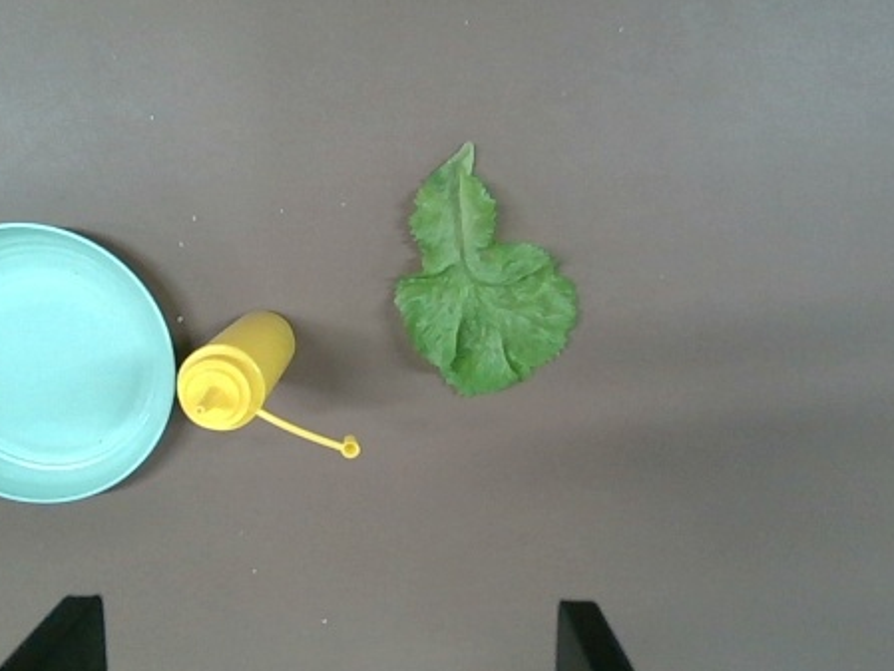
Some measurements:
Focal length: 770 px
[request] Please check if the fingers are aligned to the yellow squeeze bottle near <235, 371> within 0.03 m. Write 1 for yes and 0 for no.
[reply] 0
[request] Does the green lettuce leaf near <482, 283> sit on the left-hand side of the gripper in this picture? Write 1 for yes and 0 for no.
[reply] 0
[request] What is the depth gap between the gripper fingertips and the yellow squeeze bottle near <235, 371>, along the approach direction only?
[reply] 0.243 m.
[request] Up-down offset from the TCP line to the green lettuce leaf near <482, 283>, per the wrist camera?
[reply] Up: 0.054 m.
[request] How much more forward travel do the fingers need to be level with the green lettuce leaf near <482, 283>?
[reply] 0.376 m.
